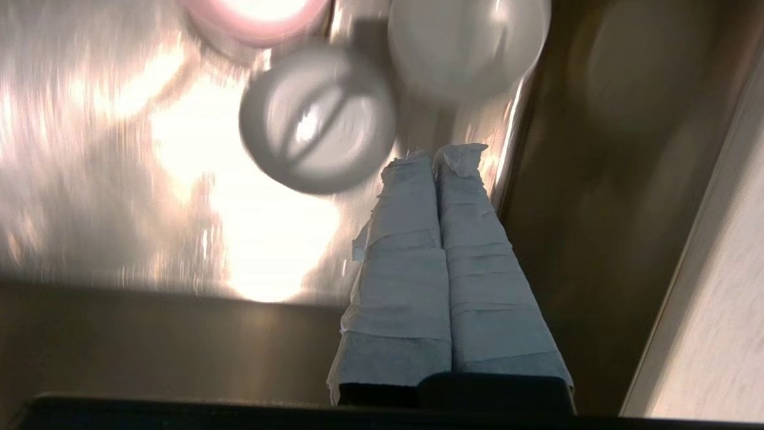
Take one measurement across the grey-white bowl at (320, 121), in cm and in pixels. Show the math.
Actual span ~ 12.3 cm
Endpoints: (277, 62), (363, 179)
Span in the image = sqrt((363 - 277)**2 + (179 - 62)**2) = 145 px
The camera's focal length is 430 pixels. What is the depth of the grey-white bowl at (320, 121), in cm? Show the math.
Depth = focal length * actual span / span in the image = 430 * 12.3 / 145 = 36.5 cm
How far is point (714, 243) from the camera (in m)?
0.207
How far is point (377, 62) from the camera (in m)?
0.366
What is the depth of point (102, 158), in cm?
36.4
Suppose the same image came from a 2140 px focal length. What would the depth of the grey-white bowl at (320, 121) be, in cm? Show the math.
Depth = focal length * actual span / span in the image = 2140 * 12.3 / 145 = 181.5 cm
